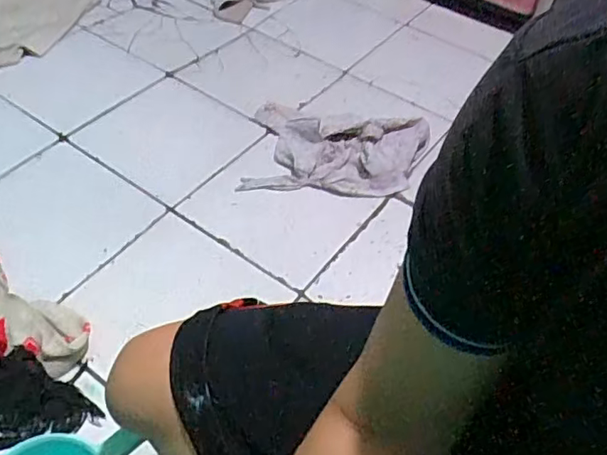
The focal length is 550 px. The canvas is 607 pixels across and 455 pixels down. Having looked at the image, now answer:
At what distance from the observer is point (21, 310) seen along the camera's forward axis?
32.21 inches

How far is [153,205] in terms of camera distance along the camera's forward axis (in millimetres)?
1133

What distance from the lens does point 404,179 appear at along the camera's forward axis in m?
1.145

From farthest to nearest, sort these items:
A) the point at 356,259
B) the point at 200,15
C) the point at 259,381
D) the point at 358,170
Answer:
1. the point at 200,15
2. the point at 358,170
3. the point at 356,259
4. the point at 259,381

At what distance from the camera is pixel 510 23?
1620mm

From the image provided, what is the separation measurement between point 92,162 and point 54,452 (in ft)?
2.094

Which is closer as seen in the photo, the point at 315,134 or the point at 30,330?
the point at 30,330

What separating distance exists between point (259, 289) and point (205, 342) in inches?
16.51

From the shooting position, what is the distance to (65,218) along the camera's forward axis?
1.131m

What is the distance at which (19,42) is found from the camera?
4.506 ft

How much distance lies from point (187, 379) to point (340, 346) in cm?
14.3

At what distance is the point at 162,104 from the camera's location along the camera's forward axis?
1.248 m

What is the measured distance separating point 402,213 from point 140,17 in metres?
1.021

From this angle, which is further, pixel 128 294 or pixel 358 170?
pixel 358 170

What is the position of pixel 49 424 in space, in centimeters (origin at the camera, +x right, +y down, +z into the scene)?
(-35.6, 27.7, 77.6)

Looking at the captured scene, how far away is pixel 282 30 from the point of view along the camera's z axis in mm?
1592

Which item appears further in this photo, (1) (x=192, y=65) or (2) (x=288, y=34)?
(2) (x=288, y=34)

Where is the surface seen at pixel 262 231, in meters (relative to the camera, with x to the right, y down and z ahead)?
(-0.075, 0.007, 1.021)

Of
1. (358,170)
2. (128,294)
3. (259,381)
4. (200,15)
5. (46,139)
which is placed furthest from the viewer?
(200,15)

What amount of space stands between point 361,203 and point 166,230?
0.376 m

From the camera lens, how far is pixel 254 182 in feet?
3.603

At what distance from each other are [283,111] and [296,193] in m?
0.270

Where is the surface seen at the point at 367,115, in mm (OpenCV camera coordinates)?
(146, -255, 1259)
